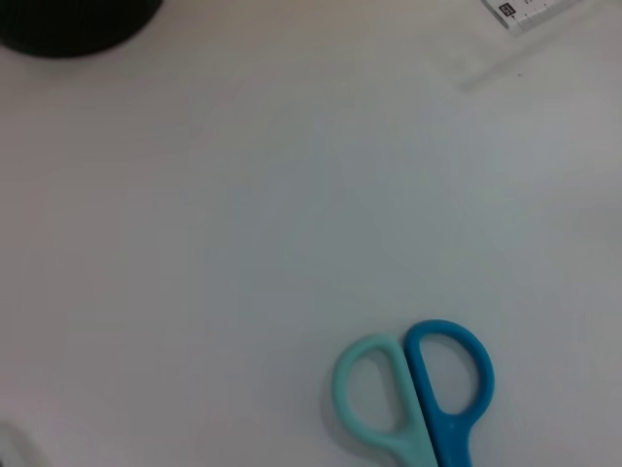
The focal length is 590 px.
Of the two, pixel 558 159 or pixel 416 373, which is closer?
pixel 416 373

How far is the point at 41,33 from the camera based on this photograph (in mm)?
205

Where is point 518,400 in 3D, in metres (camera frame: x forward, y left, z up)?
(0.195, -0.070, -0.054)

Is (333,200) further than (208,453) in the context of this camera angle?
Yes

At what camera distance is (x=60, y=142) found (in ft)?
0.69

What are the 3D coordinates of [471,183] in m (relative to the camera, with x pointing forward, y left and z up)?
(0.214, -0.060, 0.019)

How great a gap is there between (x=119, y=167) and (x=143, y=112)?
0.074 ft

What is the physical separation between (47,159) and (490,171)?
0.514 feet

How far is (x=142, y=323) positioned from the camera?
0.637 feet

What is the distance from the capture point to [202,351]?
0.19 meters

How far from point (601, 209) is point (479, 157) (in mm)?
47

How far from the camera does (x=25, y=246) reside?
198 mm

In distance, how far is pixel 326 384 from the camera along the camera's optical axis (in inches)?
7.59

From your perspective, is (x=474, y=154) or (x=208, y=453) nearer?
(x=208, y=453)

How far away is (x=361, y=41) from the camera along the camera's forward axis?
227 mm

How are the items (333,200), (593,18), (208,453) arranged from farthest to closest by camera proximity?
(593,18) > (333,200) > (208,453)

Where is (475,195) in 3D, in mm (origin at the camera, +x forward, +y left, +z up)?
(213, -61, 15)

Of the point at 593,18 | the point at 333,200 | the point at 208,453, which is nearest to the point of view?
the point at 208,453

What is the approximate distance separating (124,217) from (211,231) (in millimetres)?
30

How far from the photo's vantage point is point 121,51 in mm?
220

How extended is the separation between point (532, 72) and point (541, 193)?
49 millimetres

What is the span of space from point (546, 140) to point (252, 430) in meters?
0.15

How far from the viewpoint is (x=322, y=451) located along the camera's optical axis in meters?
0.19
